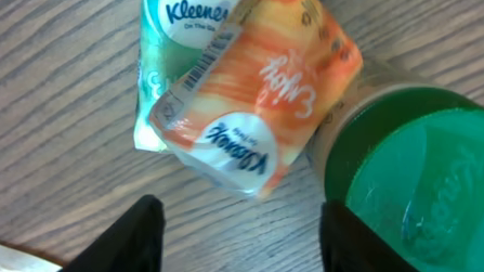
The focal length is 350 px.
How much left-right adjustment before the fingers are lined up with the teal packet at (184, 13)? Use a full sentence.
With respect to the gripper tips, the lateral displacement of the teal packet at (184, 13) is 2.7 cm to the left.
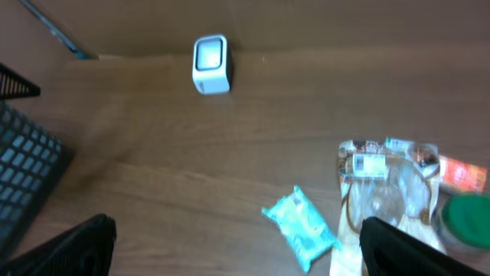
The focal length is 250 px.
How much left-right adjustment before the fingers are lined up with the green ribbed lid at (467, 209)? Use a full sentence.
With respect to the gripper tips, the lateral displacement of the green ribbed lid at (467, 209) is 27.9 cm to the right.
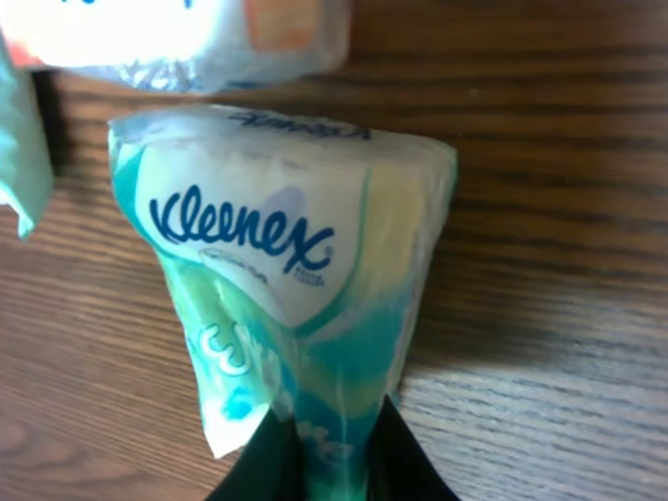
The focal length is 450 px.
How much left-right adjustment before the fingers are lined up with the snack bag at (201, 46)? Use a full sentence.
With respect to the gripper tips, the lateral displacement of the snack bag at (201, 46) is 1.8 cm to the left.
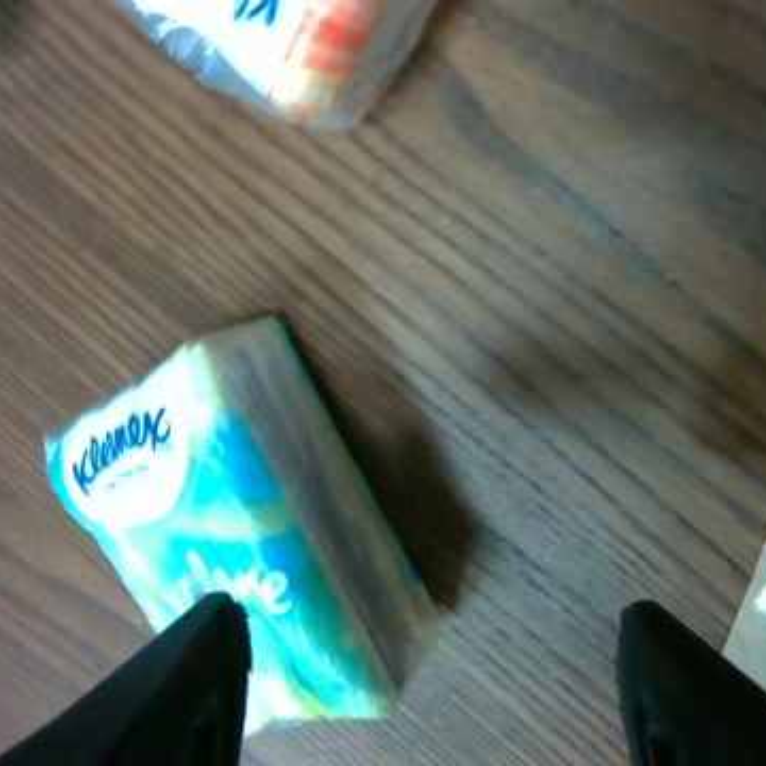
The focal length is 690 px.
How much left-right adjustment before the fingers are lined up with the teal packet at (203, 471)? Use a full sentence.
With respect to the gripper tips, the lateral displacement of the teal packet at (203, 471) is 4.2 cm to the left.
